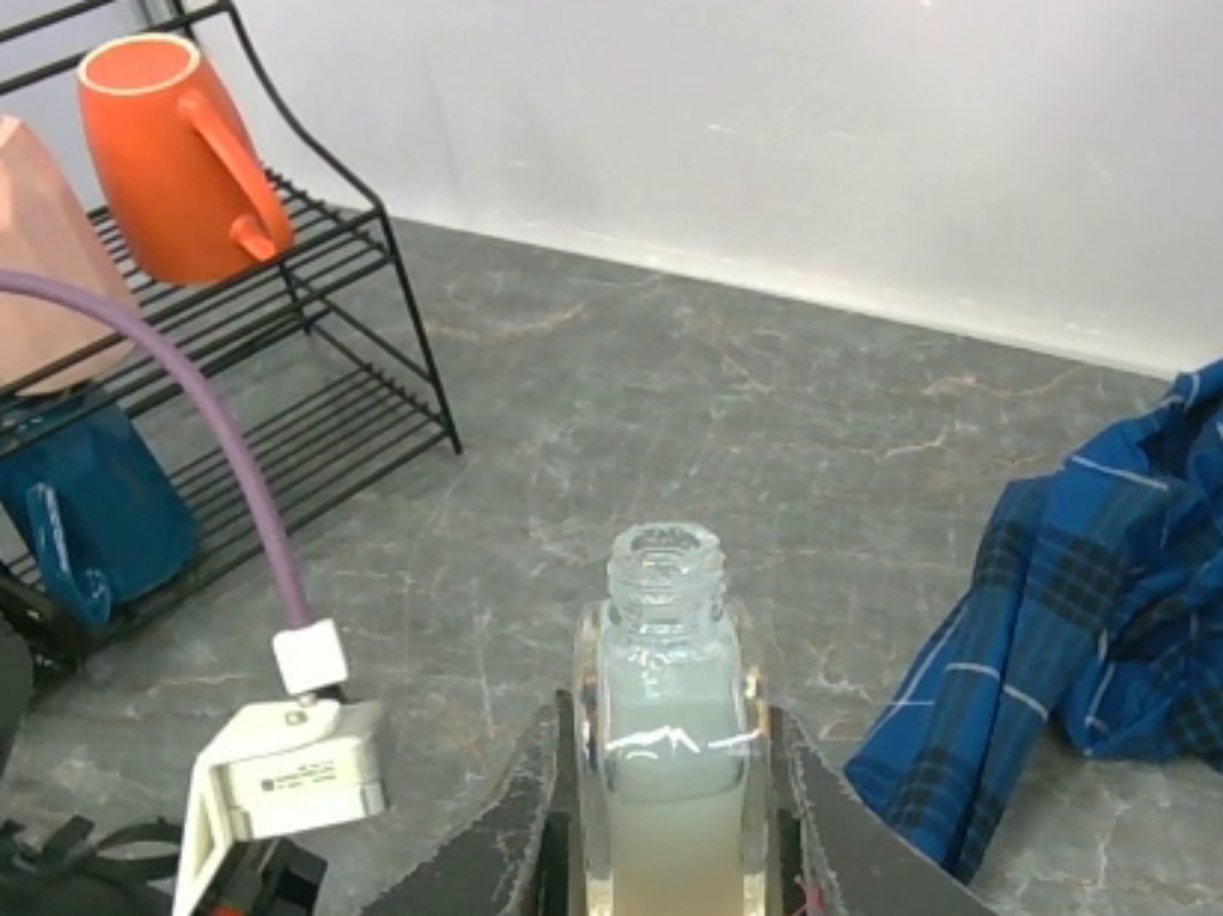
Jaw opening for the orange mug at [200, 215]? [cm] Leave out the unit.
7.7
At what distance from the camera does the bottle at [676, 774] appear? [cm] Leave out the unit.
13.1
